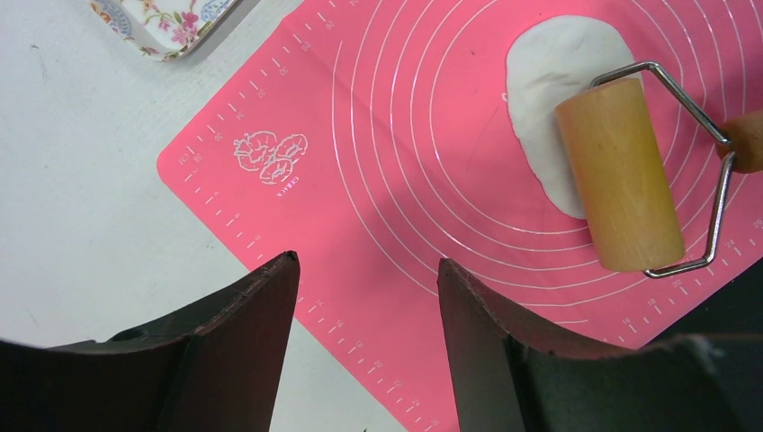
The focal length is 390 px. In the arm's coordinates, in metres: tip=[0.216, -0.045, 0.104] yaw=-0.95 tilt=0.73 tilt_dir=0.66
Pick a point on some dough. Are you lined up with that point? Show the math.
Dough: at (570, 49)
Where the gripper would land if lowered vertically: (379, 223)
Offset right in the image ≈ 0.110 m
Offset up in the image ≈ 0.103 m
Image right, in the arm's axes = (cos(yaw), sin(yaw)) = (cos(-0.95), sin(-0.95)) = (0.582, -0.813)
Image up, in the arm's axes = (-sin(yaw), cos(yaw)) = (0.813, 0.582)
Move = offset right × image right + offset up × image up = 0.110 × (0.582, -0.813) + 0.103 × (0.813, 0.582) = (0.148, -0.029) m
Goal = tip + move = (0.216, -0.045) + (0.148, -0.029) = (0.364, -0.074) m
Length of the move = √(0.148² + (-0.029)²) = 0.151 m
Lined up (within 0.02 m)? 0.151 ≥ 0.02, so no
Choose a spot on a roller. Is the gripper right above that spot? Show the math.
Roller: at (602, 116)
Where the gripper would land if lowered vertically: (379, 223)
Offset right in the image ≈ 0.114 m
Offset up in the image ≈ 0.061 m
Image right, in the arm's axes = (cos(yaw), sin(yaw)) = (cos(-0.95), sin(-0.95)) = (0.582, -0.813)
Image up, in the arm's axes = (-sin(yaw), cos(yaw)) = (0.813, 0.582)
Move = offset right × image right + offset up × image up = 0.114 × (0.582, -0.813) + 0.061 × (0.813, 0.582) = (0.116, -0.057) m
Goal = tip + move = (0.216, -0.045) + (0.116, -0.057) = (0.332, -0.102) m
Length of the move = √(0.116² + (-0.057)²) = 0.129 m
Lined up (within 0.02 m)? 0.129 ≥ 0.02, so no
